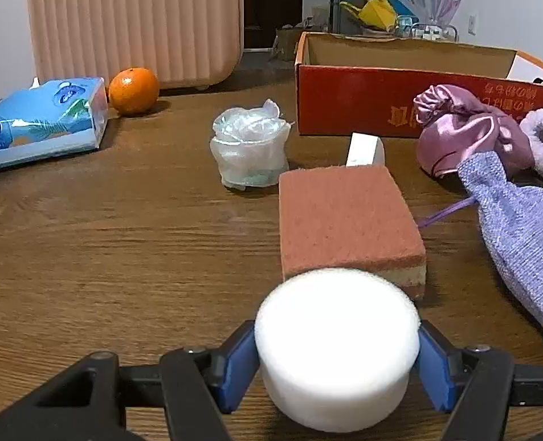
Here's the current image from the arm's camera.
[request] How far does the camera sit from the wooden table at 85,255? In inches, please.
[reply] about 10.4 inches
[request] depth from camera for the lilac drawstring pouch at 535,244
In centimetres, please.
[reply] about 18.4 centimetres
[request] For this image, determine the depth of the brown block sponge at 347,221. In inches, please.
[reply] about 8.6 inches
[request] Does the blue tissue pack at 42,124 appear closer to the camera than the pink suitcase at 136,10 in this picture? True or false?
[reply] true
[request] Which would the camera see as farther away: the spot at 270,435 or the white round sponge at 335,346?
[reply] the spot at 270,435
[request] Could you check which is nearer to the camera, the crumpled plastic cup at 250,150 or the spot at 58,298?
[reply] the spot at 58,298
